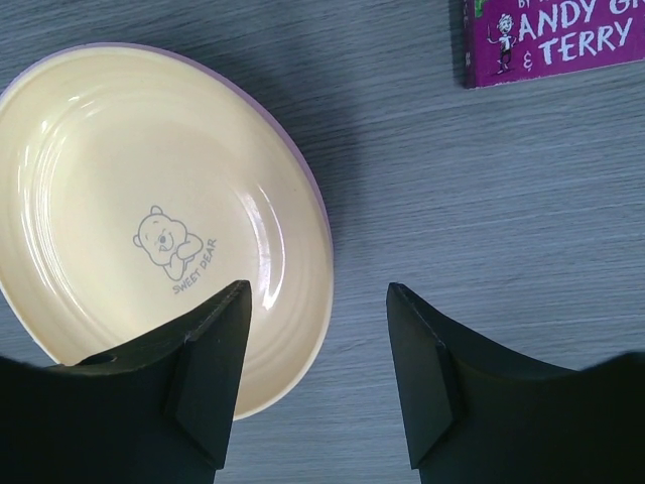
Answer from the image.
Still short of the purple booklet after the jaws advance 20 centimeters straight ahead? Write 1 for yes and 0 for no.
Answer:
0
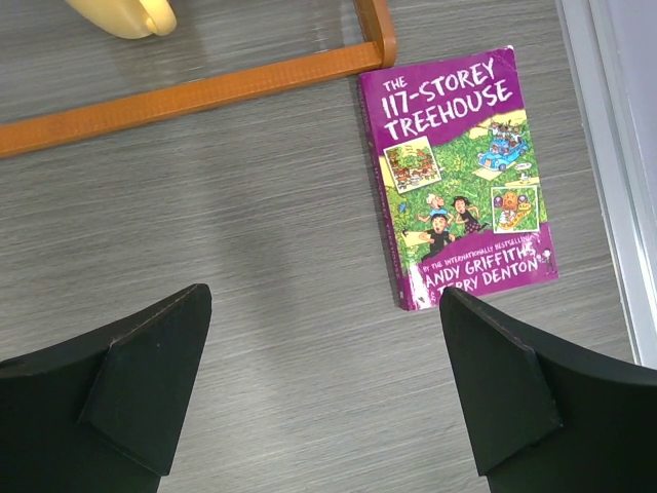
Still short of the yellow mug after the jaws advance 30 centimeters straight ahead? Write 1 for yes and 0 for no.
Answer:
0
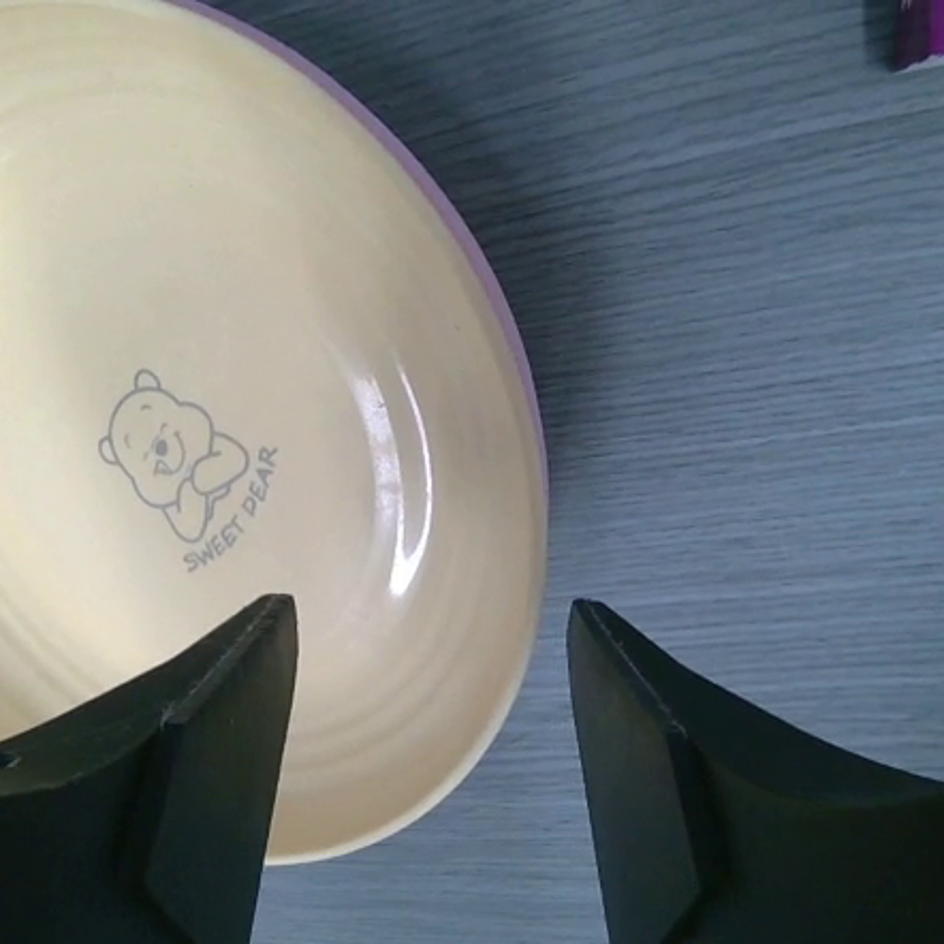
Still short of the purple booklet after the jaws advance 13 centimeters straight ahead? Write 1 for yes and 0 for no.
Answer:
0
